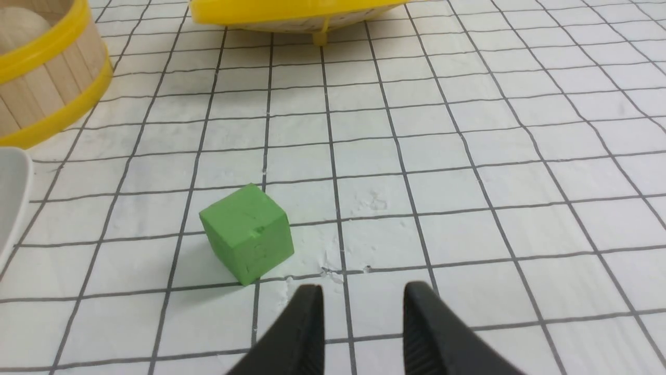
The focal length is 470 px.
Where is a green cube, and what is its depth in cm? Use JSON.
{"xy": [246, 241], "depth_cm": 21.5}
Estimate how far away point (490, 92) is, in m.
0.360
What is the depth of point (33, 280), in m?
0.248
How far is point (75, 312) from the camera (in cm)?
23.3
